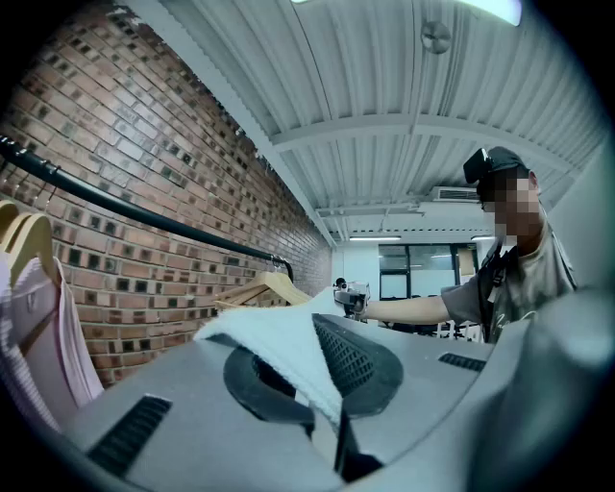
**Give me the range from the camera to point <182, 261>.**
0.54 m

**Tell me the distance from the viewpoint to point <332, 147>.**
1.51 m

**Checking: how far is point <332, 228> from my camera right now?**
3.94 m

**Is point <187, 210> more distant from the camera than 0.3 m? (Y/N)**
Y

